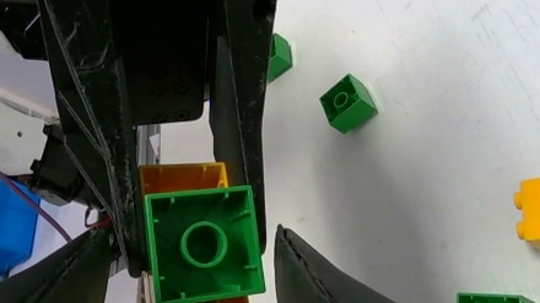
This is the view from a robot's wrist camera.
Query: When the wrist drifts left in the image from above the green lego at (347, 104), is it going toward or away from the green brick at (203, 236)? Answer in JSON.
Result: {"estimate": "toward"}
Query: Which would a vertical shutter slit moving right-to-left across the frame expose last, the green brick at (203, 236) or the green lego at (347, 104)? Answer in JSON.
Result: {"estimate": "the green brick"}
